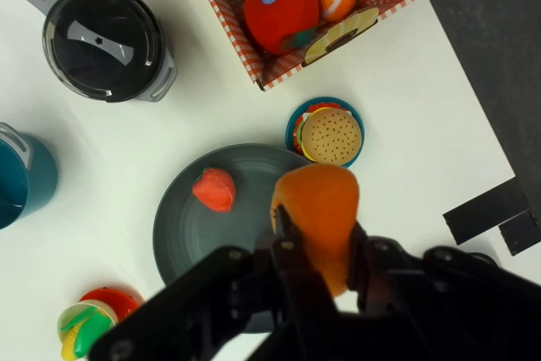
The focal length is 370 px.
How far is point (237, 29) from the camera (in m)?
0.385
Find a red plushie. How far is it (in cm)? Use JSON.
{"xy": [213, 188], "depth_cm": 43.9}
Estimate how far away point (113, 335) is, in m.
0.087
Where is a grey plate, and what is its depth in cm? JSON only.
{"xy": [193, 229], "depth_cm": 49.3}
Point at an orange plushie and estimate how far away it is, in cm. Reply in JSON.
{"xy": [316, 189], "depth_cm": 15.5}
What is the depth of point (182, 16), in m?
0.450
